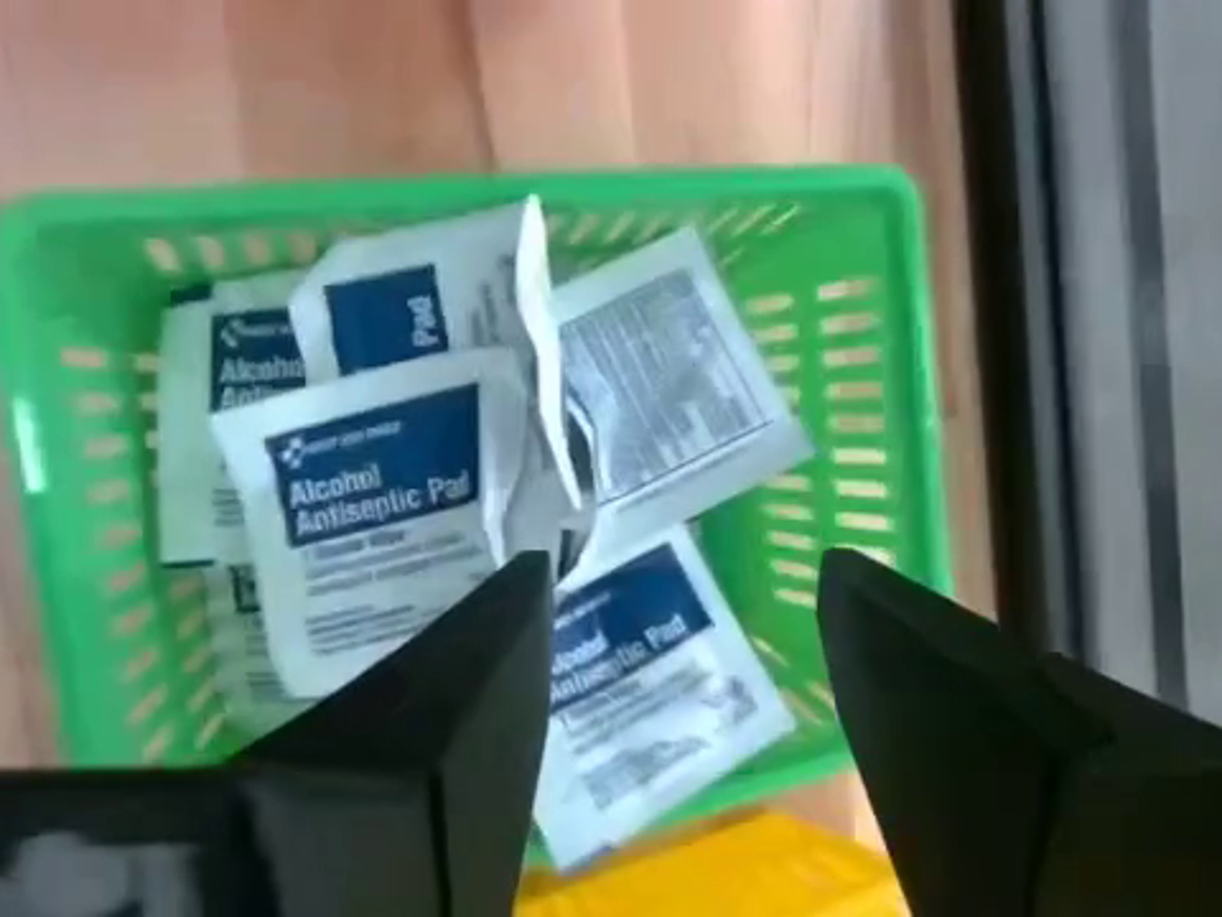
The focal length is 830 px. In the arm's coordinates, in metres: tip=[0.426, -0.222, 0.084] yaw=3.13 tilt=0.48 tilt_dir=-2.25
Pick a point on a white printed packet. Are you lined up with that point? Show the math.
White printed packet: pixel (668, 704)
Where the gripper would land: (629, 569)
Gap right in the picture: about 0.006 m
Gap up in the picture: about -0.024 m
Picture right, in the arm's axes = (cos(yaw), sin(yaw)) = (cos(3.13), sin(3.13)) = (-1.000, 0.012)
Picture up, in the arm's axes = (-sin(yaw), cos(yaw)) = (-0.012, -1.000)
Move = gap right * picture right + gap up * picture up = 0.006 * (-1.000, 0.012) + (-0.024) * (-0.012, -1.000) = (-0.006, 0.024) m
New position = tip + move = (0.426, -0.222) + (-0.006, 0.024) = (0.420, -0.198) m
Distance to move = sqrt((-0.006)^2 + 0.024^2) = 0.025 m
Lined up (within 0.02 m)? 0.025 >= 0.02, so no
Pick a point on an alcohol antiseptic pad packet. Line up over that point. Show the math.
Alcohol antiseptic pad packet: pixel (696, 429)
Where the gripper would land: (629, 569)
Gap right in the picture: about 0.013 m
Gap up in the picture: about 0.024 m
Picture right, in the arm's axes = (cos(yaw), sin(yaw)) = (cos(3.13), sin(3.13)) = (-1.000, 0.012)
Picture up, in the arm's axes = (-sin(yaw), cos(yaw)) = (-0.012, -1.000)
Move = gap right * picture right + gap up * picture up = 0.013 * (-1.000, 0.012) + 0.024 * (-0.012, -1.000) = (-0.013, -0.024) m
New position = tip + move = (0.426, -0.222) + (-0.013, -0.024) = (0.413, -0.246) m
Distance to move = sqrt((-0.013)^2 + (-0.024)^2) = 0.027 m
Lined up to begin with (within 0.02 m)? 0.027 >= 0.02, so no
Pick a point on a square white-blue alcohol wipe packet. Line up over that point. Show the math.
Square white-blue alcohol wipe packet: pixel (372, 459)
Where the gripper would land: (629, 569)
Gap right in the picture: about -0.042 m
Gap up in the picture: about 0.019 m
Picture right, in the arm's axes = (cos(yaw), sin(yaw)) = (cos(3.13), sin(3.13)) = (-1.000, 0.012)
Picture up, in the arm's axes = (-sin(yaw), cos(yaw)) = (-0.012, -1.000)
Move = gap right * picture right + gap up * picture up = -0.042 * (-1.000, 0.012) + 0.019 * (-0.012, -1.000) = (0.042, -0.020) m
New position = tip + move = (0.426, -0.222) + (0.042, -0.020) = (0.468, -0.242) m
Distance to move = sqrt(0.042^2 + (-0.020)^2) = 0.047 m
Lined up to begin with (within 0.02 m)? 0.047 >= 0.02, so no
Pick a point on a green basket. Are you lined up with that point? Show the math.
Green basket: pixel (815, 233)
Where the gripper would land: (629, 569)
Gap right in the picture: about 0.045 m
Gap up in the picture: about 0.067 m
Picture right, in the arm's axes = (cos(yaw), sin(yaw)) = (cos(3.13), sin(3.13)) = (-1.000, 0.012)
Picture up, in the arm's axes = (-sin(yaw), cos(yaw)) = (-0.012, -1.000)
Move = gap right * picture right + gap up * picture up = 0.045 * (-1.000, 0.012) + 0.067 * (-0.012, -1.000) = (-0.046, -0.066) m
New position = tip + move = (0.426, -0.222) + (-0.046, -0.066) = (0.380, -0.288) m
Distance to move = sqrt((-0.046)^2 + (-0.066)^2) = 0.080 m
Lined up (within 0.02 m)? 0.080 >= 0.02, so no
